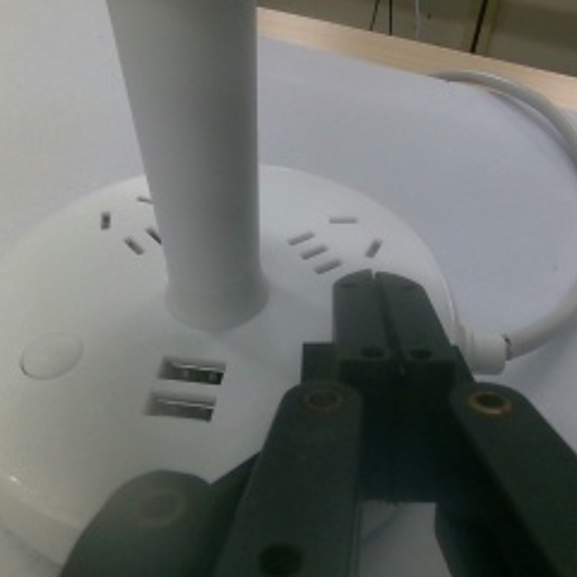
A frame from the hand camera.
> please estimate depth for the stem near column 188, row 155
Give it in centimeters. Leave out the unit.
9.0
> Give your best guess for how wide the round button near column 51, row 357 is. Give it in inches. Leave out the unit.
0.5
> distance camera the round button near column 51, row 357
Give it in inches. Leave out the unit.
4.3
